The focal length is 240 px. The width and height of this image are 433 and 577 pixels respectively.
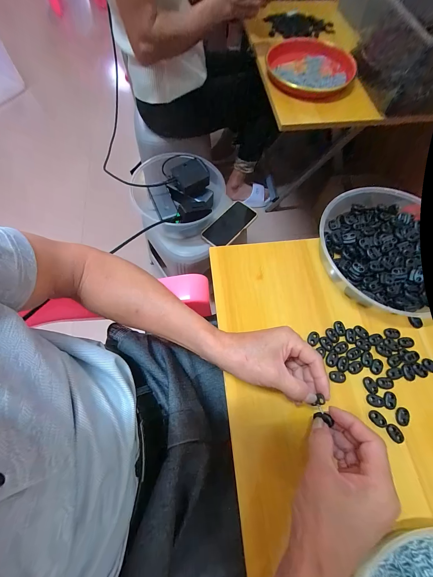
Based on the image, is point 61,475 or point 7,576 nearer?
point 7,576

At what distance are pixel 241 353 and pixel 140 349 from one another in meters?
0.17

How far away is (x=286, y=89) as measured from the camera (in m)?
0.59

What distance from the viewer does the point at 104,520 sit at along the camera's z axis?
9.09 inches

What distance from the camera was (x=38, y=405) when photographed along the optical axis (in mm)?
206

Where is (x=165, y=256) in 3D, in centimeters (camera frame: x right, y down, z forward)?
(-14.6, -9.1, 67.5)

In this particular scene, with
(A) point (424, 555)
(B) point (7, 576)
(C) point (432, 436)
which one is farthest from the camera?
(C) point (432, 436)

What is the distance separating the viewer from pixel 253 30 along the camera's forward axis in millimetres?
701

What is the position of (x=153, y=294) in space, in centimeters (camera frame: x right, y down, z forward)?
(-8.3, 0.7, 31.0)

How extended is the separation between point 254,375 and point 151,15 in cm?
77.4

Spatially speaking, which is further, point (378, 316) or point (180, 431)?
point (378, 316)

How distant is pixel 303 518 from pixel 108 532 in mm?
190

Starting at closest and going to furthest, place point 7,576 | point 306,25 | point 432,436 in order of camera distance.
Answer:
point 7,576 < point 432,436 < point 306,25

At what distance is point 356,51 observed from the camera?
0.65m

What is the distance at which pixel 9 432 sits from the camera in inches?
7.13

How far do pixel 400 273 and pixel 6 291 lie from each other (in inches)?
19.67

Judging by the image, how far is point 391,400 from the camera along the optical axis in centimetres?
31.3

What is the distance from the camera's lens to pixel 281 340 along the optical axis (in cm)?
27.2

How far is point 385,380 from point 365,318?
0.09 metres

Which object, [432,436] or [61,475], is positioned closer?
[61,475]

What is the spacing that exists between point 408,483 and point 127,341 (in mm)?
404

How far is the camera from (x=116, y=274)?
0.31m

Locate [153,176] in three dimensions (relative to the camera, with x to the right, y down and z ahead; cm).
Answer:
(-18.7, -33.5, 70.4)
